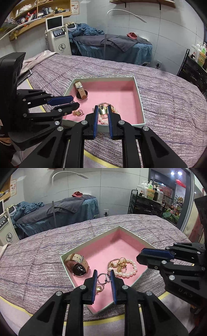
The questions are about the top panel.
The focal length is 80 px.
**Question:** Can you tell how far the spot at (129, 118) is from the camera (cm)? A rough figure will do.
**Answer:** 18 centimeters.

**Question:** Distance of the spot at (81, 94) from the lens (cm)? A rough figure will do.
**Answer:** 23 centimeters.

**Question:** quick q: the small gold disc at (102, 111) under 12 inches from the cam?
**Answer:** Yes.

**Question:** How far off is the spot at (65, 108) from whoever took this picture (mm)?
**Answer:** 127 millimeters.

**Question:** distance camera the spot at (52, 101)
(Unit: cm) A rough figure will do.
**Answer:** 13 centimeters.

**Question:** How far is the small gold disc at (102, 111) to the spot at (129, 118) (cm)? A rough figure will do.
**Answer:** 10 centimeters.

